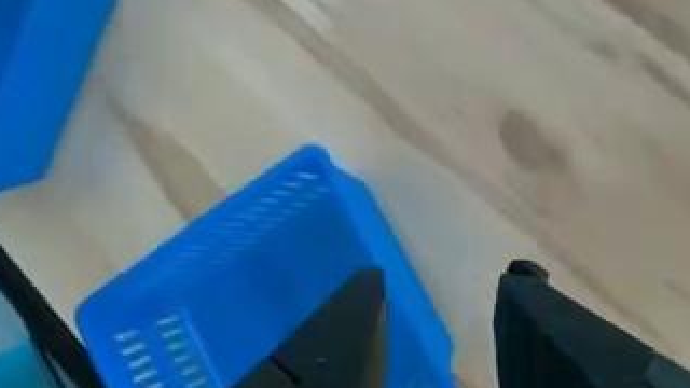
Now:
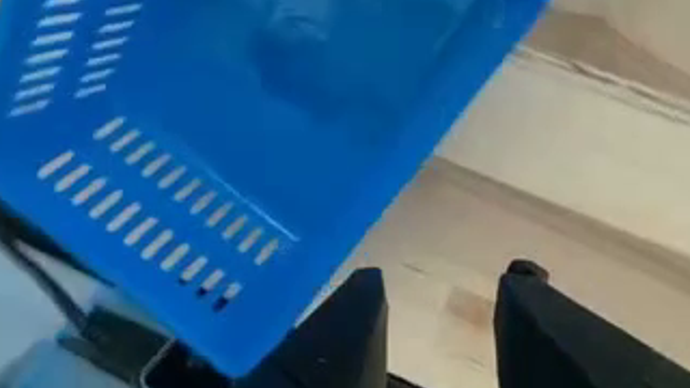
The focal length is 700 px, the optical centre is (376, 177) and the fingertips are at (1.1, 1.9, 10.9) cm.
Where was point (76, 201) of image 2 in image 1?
[130, 366]
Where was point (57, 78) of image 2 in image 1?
[158, 285]
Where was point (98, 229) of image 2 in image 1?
out of view
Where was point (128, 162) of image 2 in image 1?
[169, 349]
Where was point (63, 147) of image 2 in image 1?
[135, 325]
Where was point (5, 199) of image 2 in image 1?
[90, 348]
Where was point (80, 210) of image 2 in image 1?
[130, 373]
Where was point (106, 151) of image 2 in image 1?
[159, 337]
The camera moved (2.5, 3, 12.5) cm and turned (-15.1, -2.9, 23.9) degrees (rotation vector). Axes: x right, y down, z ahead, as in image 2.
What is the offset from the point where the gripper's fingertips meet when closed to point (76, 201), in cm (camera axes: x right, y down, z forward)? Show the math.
Same point in image 1: (130, 366)
Lens distortion: small
Corrected for the turn = (130, 366) rotated by (15.1, 2.9, -23.9) degrees = (234, 251)
Shift in x = 234 - 76 = 158 px
Pixels from centre = 234 - 376 = -142 px
Depth = (focal length × move right - pixels from centre × move ahead) / shift = (700 × 2.5 - (-142) × 12.5) / 158 = (1750 - (-1775)) / 158 = 3525 / 158 = 22.3 cm
Right of the camera = (x - centre x) × depth / focal length = (76 - 376) × 22.3 / 700 = -9.6 cm
Down from the camera = (y - centre y) × depth / focal length = (201 - 177) × 22.3 / 700 = 0.8 cm
From the fingertips = (right, down, depth) - fingertips = (-9.6, 0.8, 22.3) - (1.1, 1.9, 10.9) = (-10.7, -1.1, 11.4) cm
Between the fingers? no
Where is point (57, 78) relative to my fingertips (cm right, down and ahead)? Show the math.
Same point in image 1: (158, 285)
Lens distortion: small
Corrected for the turn = (158, 285) rotated by (15.1, 2.9, -23.9) degrees = (222, 174)
Shift in x = 222 - 57 = 165 px
Pixels from centre = 222 - 376 = -154 px
Depth = (focal length × move right - pixels from centre × move ahead) / shift = (700 × 2.5 - (-154) × 12.5) / 165 = (1750 - (-1925)) / 165 = 3675 / 165 = 22.3 cm
Right of the camera = (x - centre x) × depth / focal length = (57 - 376) × 22.3 / 700 = -10.2 cm
Down from the camera = (y - centre y) × depth / focal length = (78 - 177) × 22.3 / 700 = -3.2 cm
From the fingertips = (right, down, depth) - fingertips = (-10.2, -3.2, 22.3) - (1.1, 1.9, 10.9) = (-11.3, -5.1, 11.4) cm
Between the fingers? no
